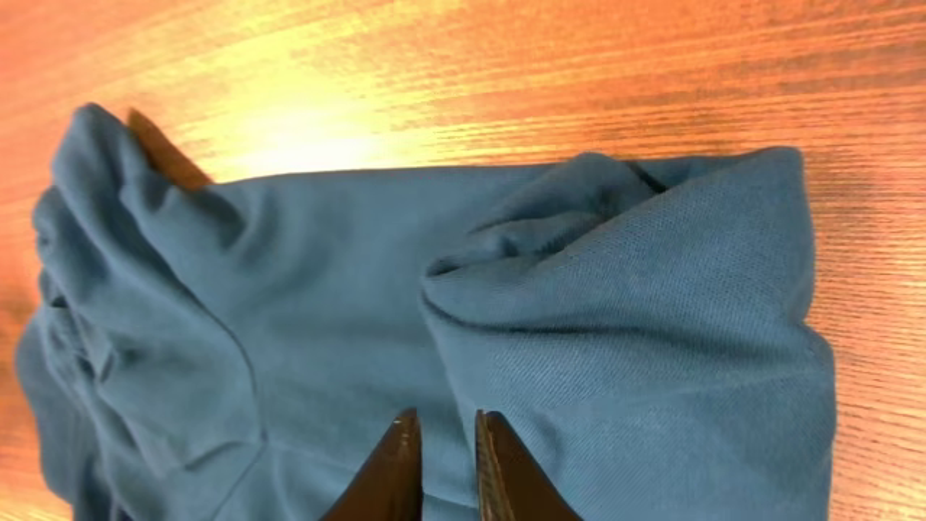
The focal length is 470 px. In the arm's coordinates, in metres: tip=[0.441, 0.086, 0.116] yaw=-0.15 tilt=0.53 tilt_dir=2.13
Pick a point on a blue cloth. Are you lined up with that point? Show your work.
Blue cloth: pixel (573, 295)
Where the gripper would land: (537, 349)
Gap right in the picture ≈ 0.012 m
Gap up in the picture ≈ 0.020 m
Picture right, in the arm's axes = (cos(yaw), sin(yaw)) = (cos(-0.15), sin(-0.15)) = (0.989, -0.149)
Picture up, in the arm's axes = (-sin(yaw), cos(yaw)) = (0.149, 0.989)
Move = gap right · picture right + gap up · picture up = 0.012 · (0.989, -0.149) + 0.020 · (0.149, 0.989) = (0.015, 0.018) m
Goal = tip + move = (0.441, 0.086) + (0.015, 0.018) = (0.456, 0.104) m
Length of the move = √(0.015² + 0.018²) = 0.023 m
Lined up (within 0.02 m)? 0.023 ≥ 0.02, so no
